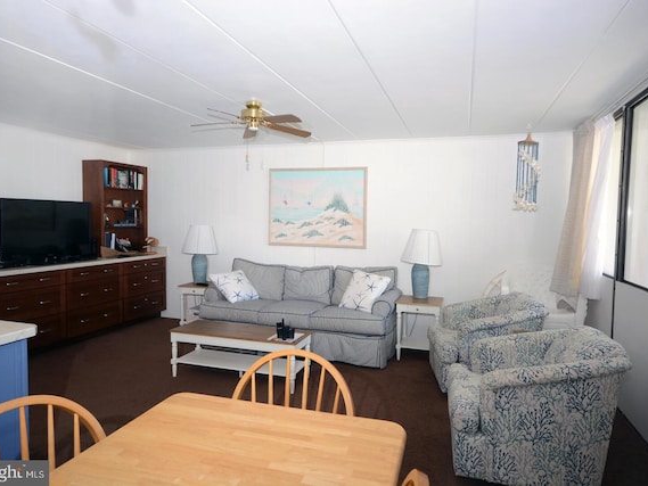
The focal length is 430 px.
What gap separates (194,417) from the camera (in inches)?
57.7

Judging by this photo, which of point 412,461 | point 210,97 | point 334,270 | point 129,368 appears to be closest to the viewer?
point 412,461

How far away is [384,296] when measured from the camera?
176 inches

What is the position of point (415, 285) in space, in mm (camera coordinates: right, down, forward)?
(985, 455, 4613)

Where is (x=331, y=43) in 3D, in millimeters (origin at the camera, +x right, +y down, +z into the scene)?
(43, -1053, 2271)

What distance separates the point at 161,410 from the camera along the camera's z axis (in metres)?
1.51

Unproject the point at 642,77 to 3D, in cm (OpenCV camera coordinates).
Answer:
(206, -107, 273)

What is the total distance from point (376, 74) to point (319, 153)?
2552 mm

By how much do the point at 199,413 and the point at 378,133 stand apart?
12.3 feet

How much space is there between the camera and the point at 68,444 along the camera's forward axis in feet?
8.88

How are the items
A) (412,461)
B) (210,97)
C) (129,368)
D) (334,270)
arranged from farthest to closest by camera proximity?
(334,270)
(129,368)
(210,97)
(412,461)

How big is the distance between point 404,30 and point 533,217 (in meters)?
3.13

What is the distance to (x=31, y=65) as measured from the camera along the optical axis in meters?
2.73

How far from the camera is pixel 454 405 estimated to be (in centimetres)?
233

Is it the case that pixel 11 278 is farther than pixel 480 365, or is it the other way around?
pixel 11 278

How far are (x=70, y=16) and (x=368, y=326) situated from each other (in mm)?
3202

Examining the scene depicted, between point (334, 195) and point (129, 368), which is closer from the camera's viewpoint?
point (129, 368)

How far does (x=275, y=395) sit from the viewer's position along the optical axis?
351cm

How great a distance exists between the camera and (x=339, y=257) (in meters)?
5.25

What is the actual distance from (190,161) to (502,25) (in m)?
4.67

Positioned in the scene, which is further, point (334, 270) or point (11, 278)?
point (334, 270)

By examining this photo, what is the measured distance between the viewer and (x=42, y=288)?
4.39 meters

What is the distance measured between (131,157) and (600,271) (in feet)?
19.1
